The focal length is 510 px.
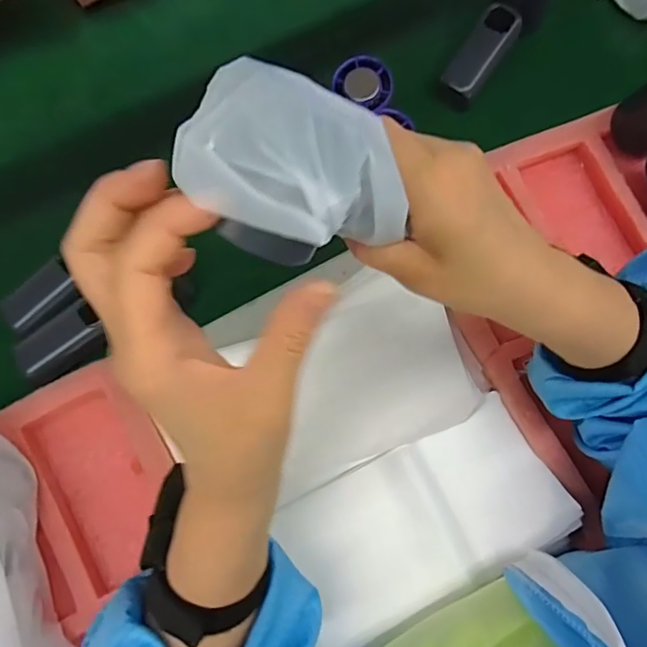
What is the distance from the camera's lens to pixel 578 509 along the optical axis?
1.136 ft

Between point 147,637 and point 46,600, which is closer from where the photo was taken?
point 147,637

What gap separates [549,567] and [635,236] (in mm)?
299

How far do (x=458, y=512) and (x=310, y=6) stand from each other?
53.5cm

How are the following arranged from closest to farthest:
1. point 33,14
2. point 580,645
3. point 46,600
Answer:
point 580,645 → point 46,600 → point 33,14

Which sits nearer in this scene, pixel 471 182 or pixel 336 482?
pixel 471 182

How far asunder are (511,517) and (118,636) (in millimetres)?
265

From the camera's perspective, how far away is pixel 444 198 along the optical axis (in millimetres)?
233

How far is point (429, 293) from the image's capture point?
0.27 m

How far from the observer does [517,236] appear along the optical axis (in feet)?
0.84

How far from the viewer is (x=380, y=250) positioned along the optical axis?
26.4cm

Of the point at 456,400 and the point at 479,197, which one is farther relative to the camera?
the point at 456,400

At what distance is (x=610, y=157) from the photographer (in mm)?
443

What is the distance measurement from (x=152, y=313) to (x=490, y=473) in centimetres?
28.6

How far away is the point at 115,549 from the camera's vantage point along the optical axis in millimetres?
385

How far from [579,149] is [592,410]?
0.26 m

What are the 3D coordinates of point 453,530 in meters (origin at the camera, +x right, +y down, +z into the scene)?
(0.096, 0.153, 0.355)

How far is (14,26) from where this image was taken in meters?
0.59

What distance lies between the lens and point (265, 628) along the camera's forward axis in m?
0.27

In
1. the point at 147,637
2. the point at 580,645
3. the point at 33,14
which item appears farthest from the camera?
the point at 33,14

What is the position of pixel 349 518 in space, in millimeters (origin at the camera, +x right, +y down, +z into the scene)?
(20, 147, 367)

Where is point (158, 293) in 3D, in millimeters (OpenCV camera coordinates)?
(-59, -10, 188)

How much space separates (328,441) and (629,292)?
0.731 feet
